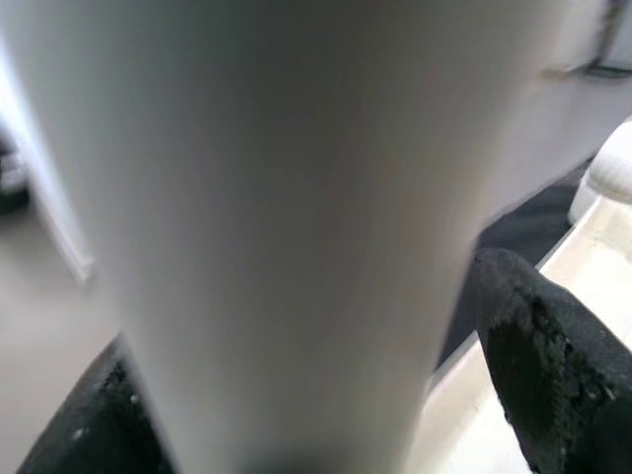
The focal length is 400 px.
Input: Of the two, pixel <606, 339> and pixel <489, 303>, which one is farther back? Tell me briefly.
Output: Pixel <489, 303> is further.
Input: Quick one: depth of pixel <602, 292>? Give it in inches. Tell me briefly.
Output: Its depth is about 9.6 inches.
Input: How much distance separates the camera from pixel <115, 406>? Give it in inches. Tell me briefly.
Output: Looks like 2.5 inches.
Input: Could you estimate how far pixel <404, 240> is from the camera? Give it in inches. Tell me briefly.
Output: The depth is 2.1 inches.
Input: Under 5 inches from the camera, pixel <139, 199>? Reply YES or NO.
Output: YES
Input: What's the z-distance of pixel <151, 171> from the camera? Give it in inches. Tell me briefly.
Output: It's 1.9 inches away.
